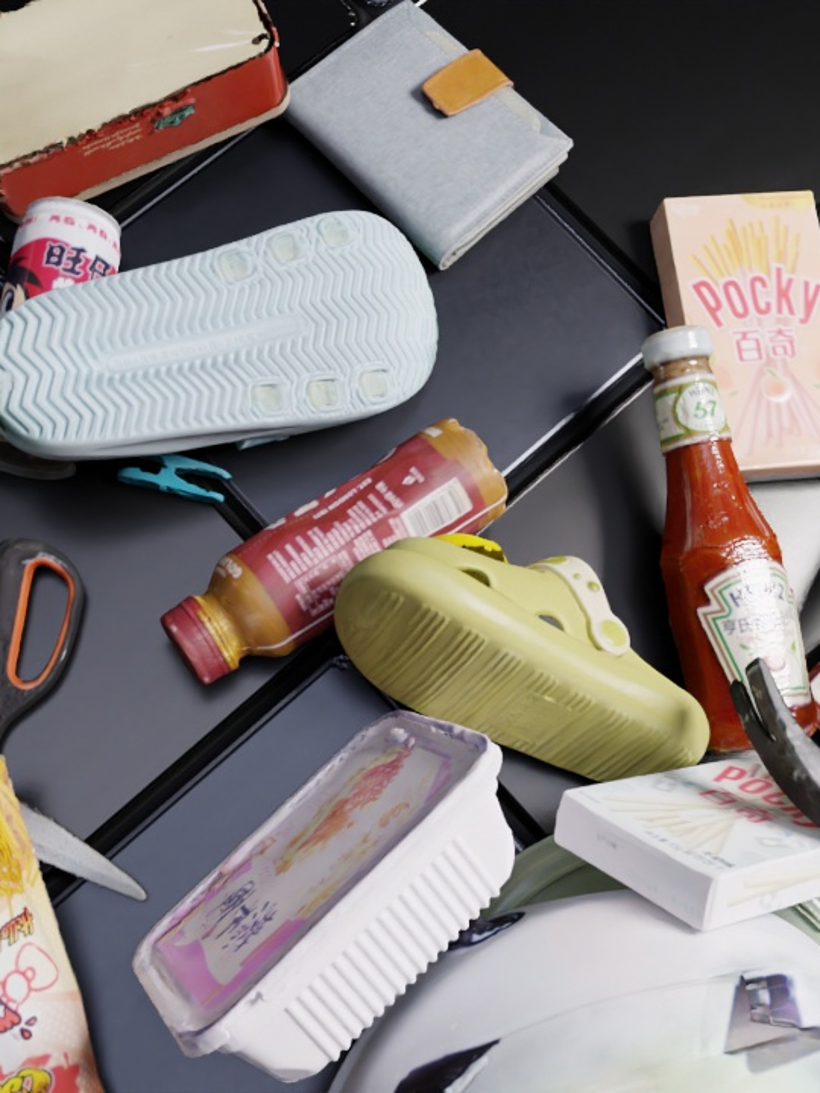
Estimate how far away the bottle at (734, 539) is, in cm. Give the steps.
Edge pixels: (647, 338), (750, 745)
Real size ≈ 20.4 cm
Apparent size = √((750 - 647)² + (745 - 338)²) = 420 px
Focal length ≈ 1390 px
Distance = focal length · real size / apparent size = 1390 · 20.4 / 420 = 67.5 cm
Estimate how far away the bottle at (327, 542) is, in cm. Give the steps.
Edge pixels: (178, 649), (489, 452)
Real size ≈ 17.8 cm
Apparent size = √((489 - 178)² + (649 - 452)²) = 368 px
Distance = focal length · real size / apparent size = 1390 · 17.8 / 368 = 67.2 cm
